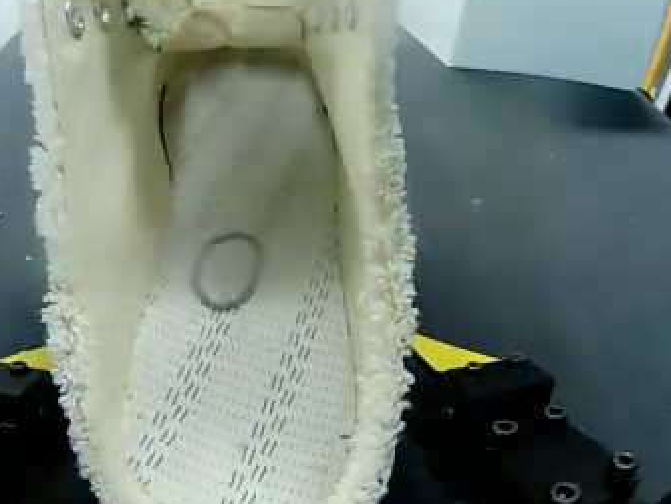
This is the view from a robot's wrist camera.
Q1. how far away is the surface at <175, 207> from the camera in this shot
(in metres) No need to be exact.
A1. 0.14 metres.

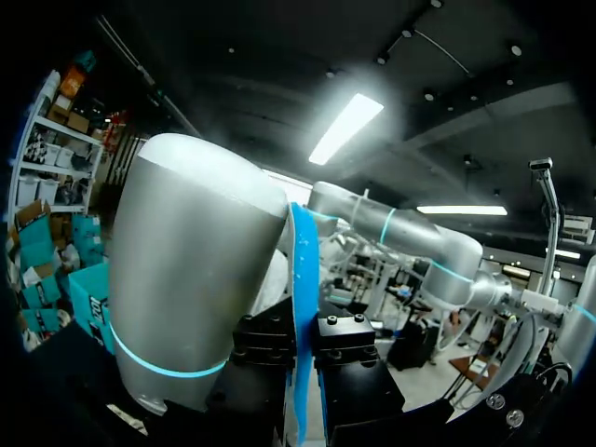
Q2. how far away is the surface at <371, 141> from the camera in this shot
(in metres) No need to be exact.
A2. 2.77 metres.

